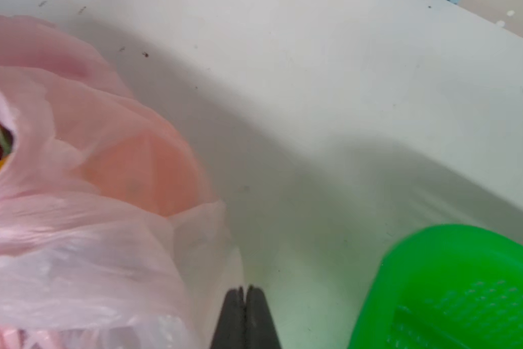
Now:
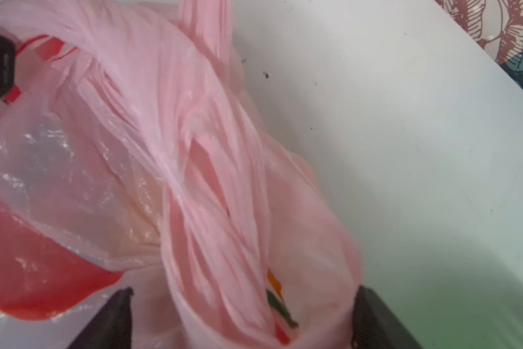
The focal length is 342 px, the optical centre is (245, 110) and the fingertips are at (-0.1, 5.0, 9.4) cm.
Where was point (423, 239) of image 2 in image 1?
[324, 150]
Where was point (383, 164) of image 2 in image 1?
[273, 96]
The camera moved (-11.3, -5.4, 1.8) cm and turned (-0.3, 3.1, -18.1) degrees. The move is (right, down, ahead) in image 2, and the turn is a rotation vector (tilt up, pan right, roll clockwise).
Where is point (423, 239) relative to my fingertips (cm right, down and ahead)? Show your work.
Match in image 1: (324, 150)
Lens distortion: small
Without the rotation = (324, 150) rotated by (0.3, -3.1, 18.1) degrees = (289, 167)
Parallax in x = 289 - 423 = -134 px
Pixels from centre = 289 - 245 = 44 px
Depth = (focal length · move right - pixels from centre · move ahead) / parallax = (342 · (-11.3) - 44 · 1.8) / (-134) = (-3864.6 - 79.2) / (-134) = -3943.8 / (-134) = 29.4 cm
Right of the camera ≈ 15.4 cm
Down from the camera ≈ 10.4 cm
From the fingertips = (right, down, depth) - fingertips = (15.4, 10.4, 29.4) - (-0.1, 5.0, 9.4) = (15.5, 5.4, 20.0) cm
Between the fingers? no
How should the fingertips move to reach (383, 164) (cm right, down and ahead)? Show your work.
Match in image 1: (273, 96)
Lens distortion: small
Without the rotation = (273, 96) rotated by (0.3, -3.1, 18.1) degrees = (258, 101)
Parallax in x = 258 - 383 = -125 px
Pixels from centre = 258 - 245 = 13 px
Depth = (focal length · move right - pixels from centre · move ahead) / parallax = (342 · (-11.3) - 13 · 1.8) / (-125) = (-3864.6 - 23.4) / (-125) = -3888 / (-125) = 31.1 cm
Right of the camera ≈ 12.5 cm
Down from the camera ≈ 4.6 cm
From the fingertips = (right, down, depth) - fingertips = (12.5, 4.6, 31.1) - (-0.1, 5.0, 9.4) = (12.6, -0.4, 21.7) cm
Between the fingers? no
